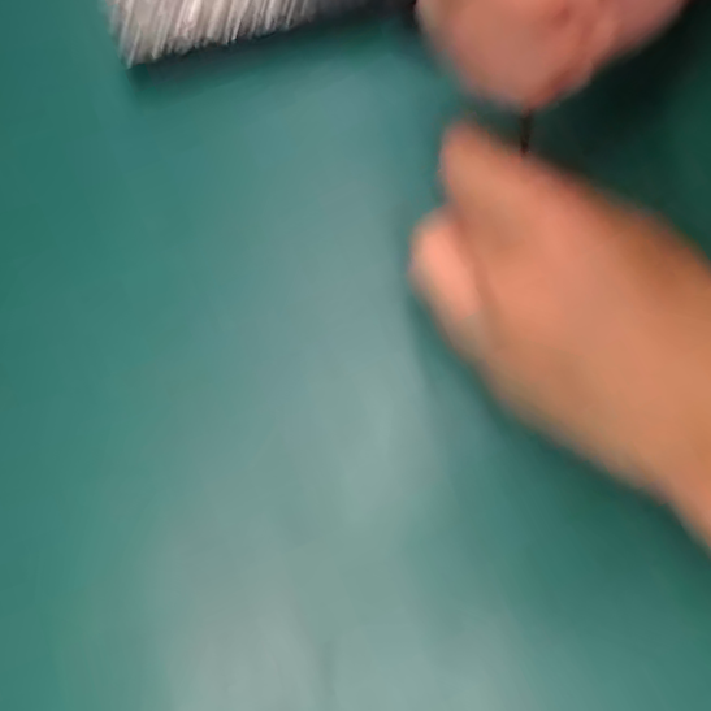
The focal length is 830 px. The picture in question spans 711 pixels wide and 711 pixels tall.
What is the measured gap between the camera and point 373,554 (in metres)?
0.55

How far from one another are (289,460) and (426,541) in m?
0.10

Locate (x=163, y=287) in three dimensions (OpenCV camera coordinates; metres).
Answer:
(-0.112, -0.040, 0.483)

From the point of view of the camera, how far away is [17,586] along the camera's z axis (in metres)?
0.51

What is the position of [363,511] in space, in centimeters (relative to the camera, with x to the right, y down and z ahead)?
(0.5, 10.0, 54.9)

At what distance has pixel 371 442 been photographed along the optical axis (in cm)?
54.7

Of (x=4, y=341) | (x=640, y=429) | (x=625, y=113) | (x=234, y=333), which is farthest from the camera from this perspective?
(x=234, y=333)

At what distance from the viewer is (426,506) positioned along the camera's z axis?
21.64 inches

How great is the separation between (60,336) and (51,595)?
15.9 cm

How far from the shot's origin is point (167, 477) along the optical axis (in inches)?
20.75

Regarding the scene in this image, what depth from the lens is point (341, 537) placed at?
1.803 feet

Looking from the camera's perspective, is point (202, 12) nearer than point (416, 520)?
Yes

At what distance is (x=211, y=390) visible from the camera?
1.708 feet

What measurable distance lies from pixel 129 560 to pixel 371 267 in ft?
0.77

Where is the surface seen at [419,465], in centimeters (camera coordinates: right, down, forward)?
(4.1, 7.1, 55.0)

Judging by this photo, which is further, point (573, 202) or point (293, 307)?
point (293, 307)

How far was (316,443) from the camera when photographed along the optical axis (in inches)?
21.33

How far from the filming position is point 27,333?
0.47 m

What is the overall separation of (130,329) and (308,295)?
10.8 cm

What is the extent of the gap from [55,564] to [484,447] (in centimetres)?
27.3

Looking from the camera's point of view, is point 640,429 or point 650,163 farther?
point 650,163

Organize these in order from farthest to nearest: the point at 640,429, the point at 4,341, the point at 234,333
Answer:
the point at 234,333 → the point at 4,341 → the point at 640,429

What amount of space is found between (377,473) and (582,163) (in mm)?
272
